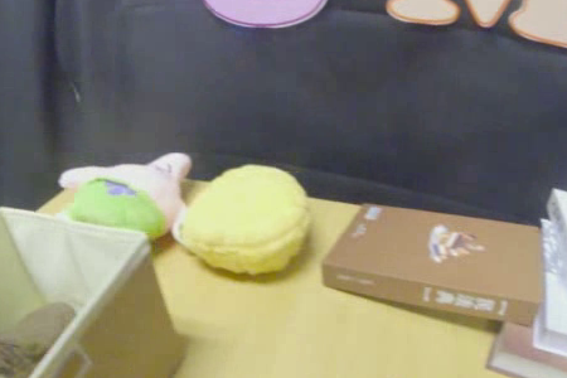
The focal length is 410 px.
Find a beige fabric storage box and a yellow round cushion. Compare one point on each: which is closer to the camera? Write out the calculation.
Beige fabric storage box: pixel (32, 258), depth ≈ 39.1 cm
Yellow round cushion: pixel (245, 224), depth ≈ 48.0 cm
Compare the depths: 39.1 < 48.0
Answer: beige fabric storage box
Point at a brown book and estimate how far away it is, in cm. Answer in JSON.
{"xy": [446, 262], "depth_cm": 45.9}
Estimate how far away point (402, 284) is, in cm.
44.8
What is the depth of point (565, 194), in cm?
51.0
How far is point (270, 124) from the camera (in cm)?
78.0
